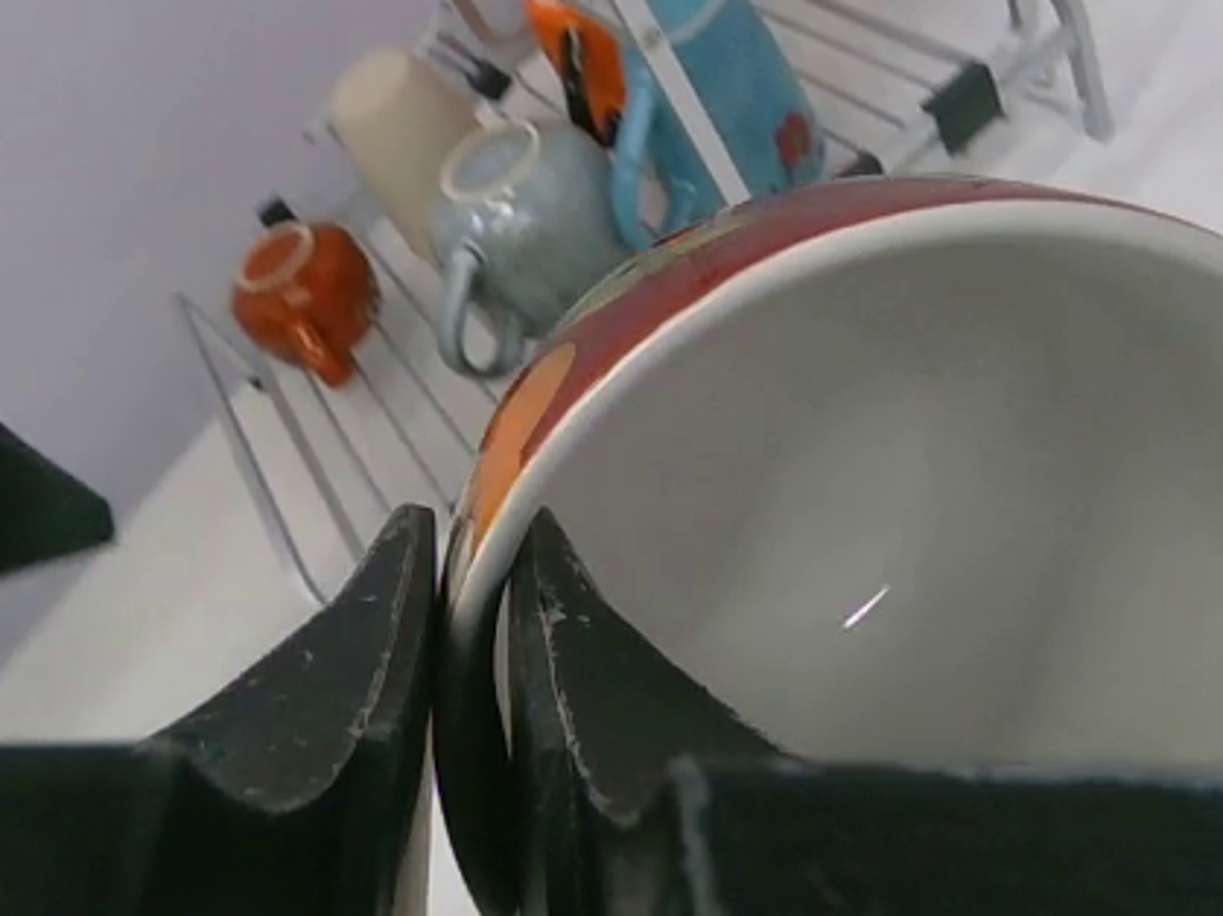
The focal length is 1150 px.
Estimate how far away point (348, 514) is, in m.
0.637
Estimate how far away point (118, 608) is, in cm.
69.7
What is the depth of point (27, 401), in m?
0.731
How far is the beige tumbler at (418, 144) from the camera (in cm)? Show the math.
Actual span ≈ 6.9 cm
Opposite edges: (366, 181), (472, 107)
Span in the image = sqrt((472 - 366)^2 + (181 - 107)^2) = 129 px
Depth = focal length * actual span / span in the image = 1150 * 6.9 / 129 = 61.5 cm
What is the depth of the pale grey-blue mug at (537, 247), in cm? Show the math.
Actual span ≈ 8.8 cm
Opposite edges: (434, 253), (624, 242)
Span in the image = sqrt((624 - 434)^2 + (253 - 242)^2) = 190 px
Depth = focal length * actual span / span in the image = 1150 * 8.8 / 190 = 53.3 cm
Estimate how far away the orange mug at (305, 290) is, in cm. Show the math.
Actual span ≈ 8.0 cm
Opposite edges: (242, 259), (368, 322)
Span in the image = sqrt((368 - 242)^2 + (322 - 259)^2) = 141 px
Depth = focal length * actual span / span in the image = 1150 * 8.0 / 141 = 65.2 cm
